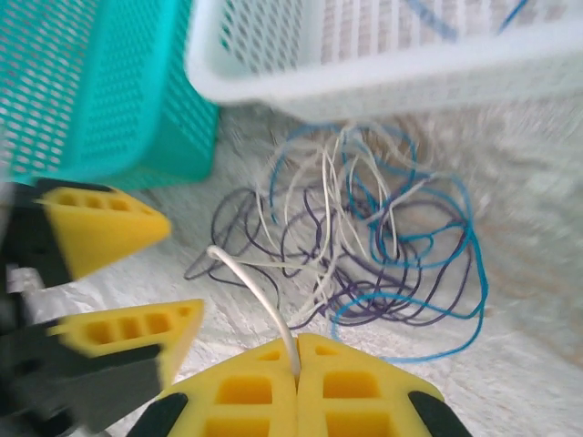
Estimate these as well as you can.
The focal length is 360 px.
Input: Find the distance between point (430, 293) and the camera. (Unit: millimetres) Tell me briefly.
Output: The depth is 222 mm.
Input: Is point (158, 142) out past 110 mm from the camera?
Output: Yes.
Input: what is the distance from camera to point (284, 161) minus the distance to point (454, 201)
(Unit: millimetres) Tell me briefly.
Output: Depth difference is 60 mm.
